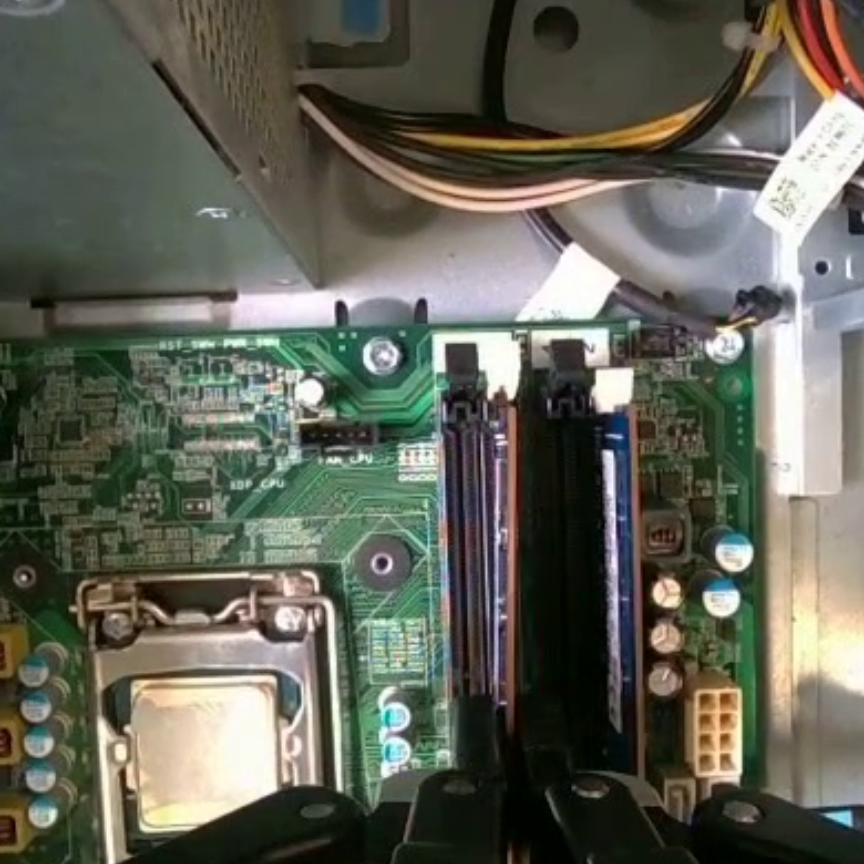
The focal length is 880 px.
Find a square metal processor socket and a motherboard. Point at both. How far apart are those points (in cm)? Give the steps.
Square metal processor socket: pixel (207, 736), depth: about 18.1 cm
Motherboard: pixel (69, 599), depth: about 18.3 cm
Difference across the image: about 4.1 cm
Depth difference = 18.3 - 18.1 = 0.2 cm
Straight-line distance = sqrt(difference across the image^2 + depth difference^2) = sqrt(4.1^2 + 0.2^2) = 4.1 cm
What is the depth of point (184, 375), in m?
0.182
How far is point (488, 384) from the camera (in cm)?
17.1
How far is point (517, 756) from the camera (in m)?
0.141
